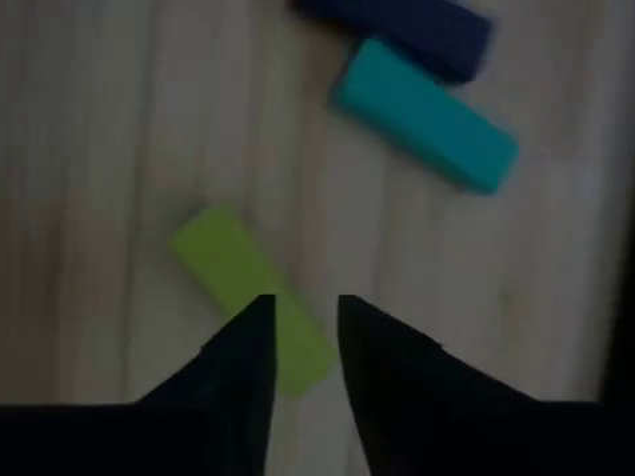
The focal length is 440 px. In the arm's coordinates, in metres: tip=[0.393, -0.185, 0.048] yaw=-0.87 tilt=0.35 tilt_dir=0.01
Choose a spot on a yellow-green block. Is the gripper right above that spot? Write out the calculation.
Yellow-green block: at (219, 254)
Where the gripper would land: (268, 280)
Gap right in the picture ≈ -0.017 m
Gap up in the picture ≈ 0.011 m
Picture right, in the arm's axes = (cos(yaw), sin(yaw)) = (cos(-0.87), sin(-0.87)) = (0.645, -0.764)
Picture up, in the arm's axes = (-sin(yaw), cos(yaw)) = (0.764, 0.645)
Move = gap right * picture right + gap up * picture up = -0.017 * (0.645, -0.764) + 0.011 * (0.764, 0.645) = (-0.003, 0.020) m
Target = tip + move = (0.393, -0.185) + (-0.003, 0.020) = (0.390, -0.165) m
Length of the move = sqrt((-0.003)^2 + 0.020^2) = 0.02022 m
Lined up (within 0.02 m)? 0.02022 >= 0.02, so no
